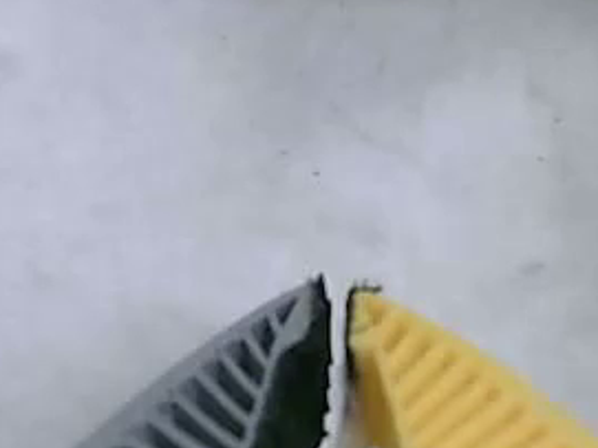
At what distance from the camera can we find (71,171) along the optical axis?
0.198m

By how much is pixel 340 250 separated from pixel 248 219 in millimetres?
19

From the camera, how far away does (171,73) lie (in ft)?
0.651

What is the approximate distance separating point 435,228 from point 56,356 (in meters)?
0.072

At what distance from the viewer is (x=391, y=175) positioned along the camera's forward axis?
0.177 m

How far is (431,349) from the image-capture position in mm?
124

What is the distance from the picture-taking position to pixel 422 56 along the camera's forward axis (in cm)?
18.3

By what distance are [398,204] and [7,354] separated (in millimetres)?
76

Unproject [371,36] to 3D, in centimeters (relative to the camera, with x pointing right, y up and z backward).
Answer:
(1.4, 3.6, -18.8)

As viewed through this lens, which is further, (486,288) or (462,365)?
(486,288)

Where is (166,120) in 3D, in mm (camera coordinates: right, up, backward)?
(-26, 20, -195)

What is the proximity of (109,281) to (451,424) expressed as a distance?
93mm

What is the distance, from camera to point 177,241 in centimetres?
18.6

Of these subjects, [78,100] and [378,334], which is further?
[78,100]

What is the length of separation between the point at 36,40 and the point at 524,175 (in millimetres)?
106

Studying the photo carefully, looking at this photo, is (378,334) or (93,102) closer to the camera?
(378,334)

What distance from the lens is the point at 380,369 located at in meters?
0.121

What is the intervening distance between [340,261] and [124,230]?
1.68 inches

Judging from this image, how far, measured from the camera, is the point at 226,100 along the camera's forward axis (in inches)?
7.58

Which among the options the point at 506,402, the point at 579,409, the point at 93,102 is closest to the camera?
the point at 506,402

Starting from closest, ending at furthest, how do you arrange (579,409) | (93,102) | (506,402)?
(506,402)
(579,409)
(93,102)

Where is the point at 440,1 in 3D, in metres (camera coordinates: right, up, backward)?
(0.027, 0.042, -0.186)

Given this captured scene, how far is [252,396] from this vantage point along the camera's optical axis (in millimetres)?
115
